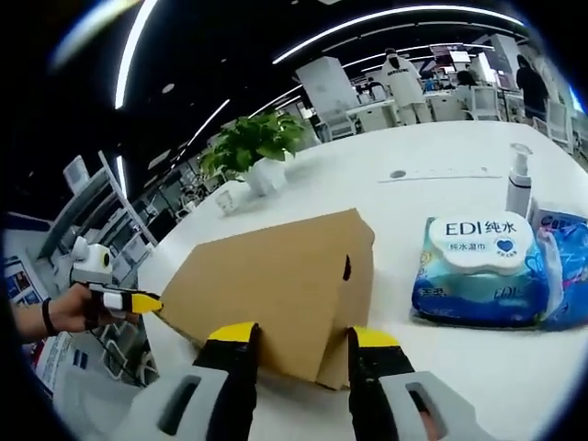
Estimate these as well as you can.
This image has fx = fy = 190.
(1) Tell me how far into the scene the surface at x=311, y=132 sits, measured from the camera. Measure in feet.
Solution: 15 ft
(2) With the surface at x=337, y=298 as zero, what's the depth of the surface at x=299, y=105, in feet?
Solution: 16 ft
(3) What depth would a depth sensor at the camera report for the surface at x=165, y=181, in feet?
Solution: 17 ft
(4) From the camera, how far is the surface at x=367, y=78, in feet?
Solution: 14 ft
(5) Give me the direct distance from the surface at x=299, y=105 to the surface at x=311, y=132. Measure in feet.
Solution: 5 ft
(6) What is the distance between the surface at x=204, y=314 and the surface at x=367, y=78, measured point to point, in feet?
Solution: 22 ft
